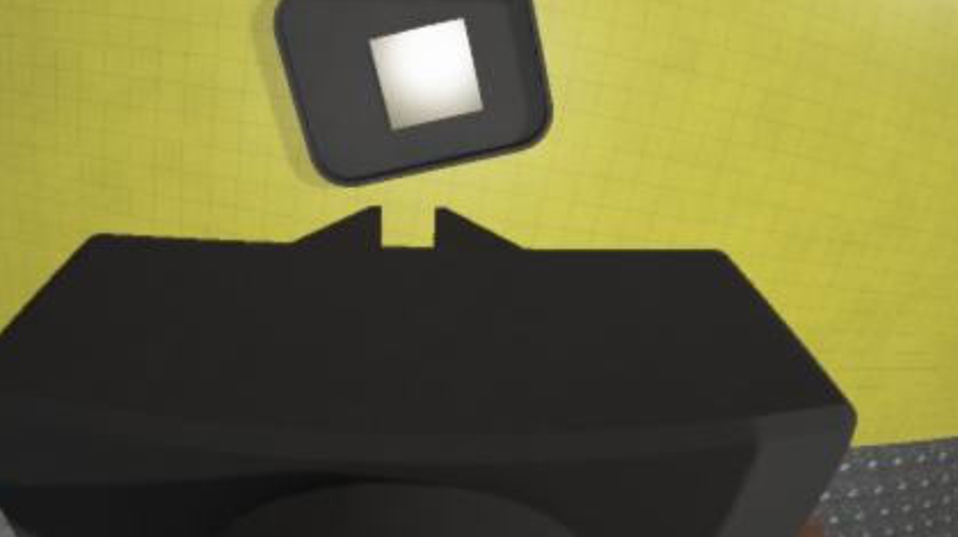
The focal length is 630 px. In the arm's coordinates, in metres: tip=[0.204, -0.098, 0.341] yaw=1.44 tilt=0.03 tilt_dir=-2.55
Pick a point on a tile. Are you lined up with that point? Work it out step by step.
Tile: pixel (426, 74)
Going straight down, the gripper lands at: (420, 50)
Gap right in the picture ≈ 0.004 m
Gap up in the picture ≈ -0.016 m
Picture right, in the arm's axes = (cos(yaw), sin(yaw)) = (cos(1.44), sin(1.44)) = (0.130, 0.991)
Picture up, in the arm's axes = (-sin(yaw), cos(yaw)) = (-0.991, 0.130)
Move = gap right * picture right + gap up * picture up = 0.004 * (0.130, 0.991) + (-0.016) * (-0.991, 0.130) = (0.016, 0.002) m
New position = tip + move = (0.204, -0.098) + (0.016, 0.002) = (0.220, -0.096) m
Length of the move = sqrt(0.016^2 + 0.002^2) = 0.016 m
Lined up (within 0.02 m)? 0.016 < 0.02, so yes
